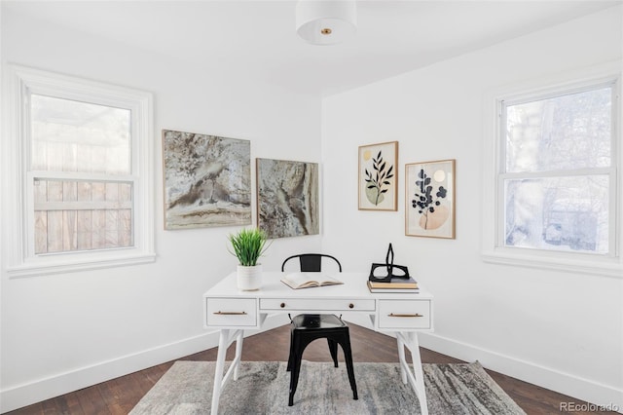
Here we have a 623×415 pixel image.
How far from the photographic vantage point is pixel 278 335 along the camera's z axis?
360cm

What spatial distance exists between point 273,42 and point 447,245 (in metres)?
2.24

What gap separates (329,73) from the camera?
337cm

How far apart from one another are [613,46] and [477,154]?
3.44 ft

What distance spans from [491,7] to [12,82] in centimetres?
310

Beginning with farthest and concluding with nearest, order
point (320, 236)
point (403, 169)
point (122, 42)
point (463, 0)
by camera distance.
point (320, 236) → point (403, 169) → point (122, 42) → point (463, 0)

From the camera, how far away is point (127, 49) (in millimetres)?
2766

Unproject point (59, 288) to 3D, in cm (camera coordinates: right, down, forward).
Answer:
(-178, 58, 248)

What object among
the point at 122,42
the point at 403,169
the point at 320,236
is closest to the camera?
the point at 122,42

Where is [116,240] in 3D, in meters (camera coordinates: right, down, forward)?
(-1.57, 0.26, 2.82)

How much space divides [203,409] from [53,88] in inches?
95.2

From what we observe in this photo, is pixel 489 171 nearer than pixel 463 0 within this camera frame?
No

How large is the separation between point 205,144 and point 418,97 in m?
2.02

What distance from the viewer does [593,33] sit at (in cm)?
231

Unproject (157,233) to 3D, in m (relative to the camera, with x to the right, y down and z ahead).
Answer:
(-1.30, 0.22, 2.96)

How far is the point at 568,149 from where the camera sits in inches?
98.3

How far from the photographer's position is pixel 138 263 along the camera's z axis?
2.86 m

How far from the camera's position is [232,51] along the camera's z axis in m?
2.86

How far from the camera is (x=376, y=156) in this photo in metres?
3.66

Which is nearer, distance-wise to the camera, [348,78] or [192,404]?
[192,404]

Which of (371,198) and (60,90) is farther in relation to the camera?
(371,198)

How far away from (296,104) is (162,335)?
270 cm

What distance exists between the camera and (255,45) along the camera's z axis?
2.75 m
